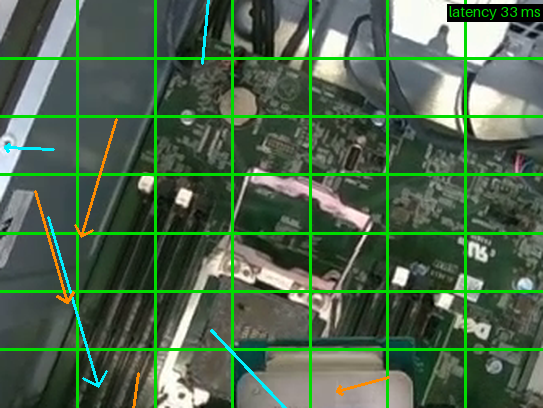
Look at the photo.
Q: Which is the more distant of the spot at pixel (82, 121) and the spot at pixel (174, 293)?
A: the spot at pixel (174, 293)
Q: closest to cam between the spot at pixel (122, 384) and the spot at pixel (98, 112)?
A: the spot at pixel (98, 112)
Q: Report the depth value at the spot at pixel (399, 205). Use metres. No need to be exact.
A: roughly 0.33 m
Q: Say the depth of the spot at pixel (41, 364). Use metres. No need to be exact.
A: roughly 0.33 m
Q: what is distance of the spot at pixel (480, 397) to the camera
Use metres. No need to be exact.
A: roughly 0.33 m
